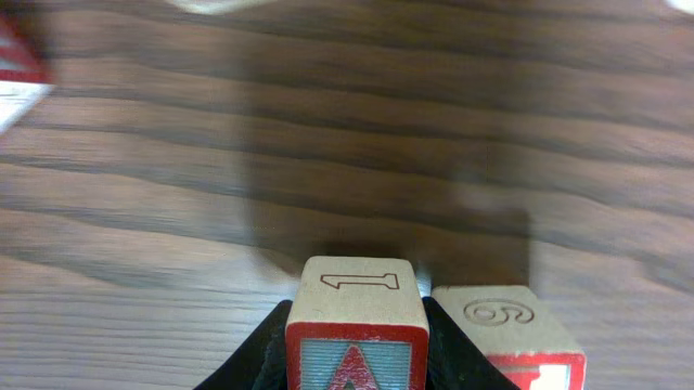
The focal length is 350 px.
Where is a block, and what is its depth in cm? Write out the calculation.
Location: (358, 326)
Edge pixels: (287, 323), (426, 323)
Apparent size = 426 - 287 = 139 px
True size ~ 2.9 cm
Distance = focal length * true size / apparent size = 350 * 2.9 / 139 = 7.3 cm
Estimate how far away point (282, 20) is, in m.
0.091
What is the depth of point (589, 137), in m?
0.095
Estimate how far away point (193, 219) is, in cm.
10.6
